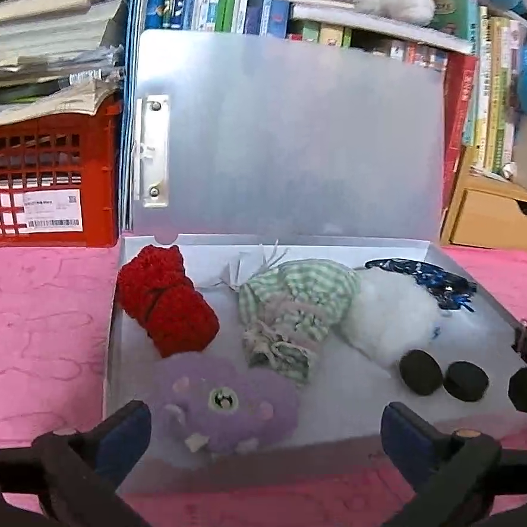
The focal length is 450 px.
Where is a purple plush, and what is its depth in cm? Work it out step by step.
Location: (209, 405)
Edges: (154, 397), (297, 414)
Size in the image = √((297 - 154)² + (414 - 397)²) = 144 px
Actual size ≈ 7.4 cm
Distance from the camera = focal length · actual size / size in the image = 450 · 7.4 / 144 = 23.1 cm
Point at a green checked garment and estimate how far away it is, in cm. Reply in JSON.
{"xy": [289, 306], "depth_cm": 28.8}
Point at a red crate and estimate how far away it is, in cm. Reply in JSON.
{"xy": [57, 150], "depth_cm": 35.5}
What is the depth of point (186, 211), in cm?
37.7
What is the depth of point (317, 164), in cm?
40.8
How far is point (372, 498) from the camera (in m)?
0.214
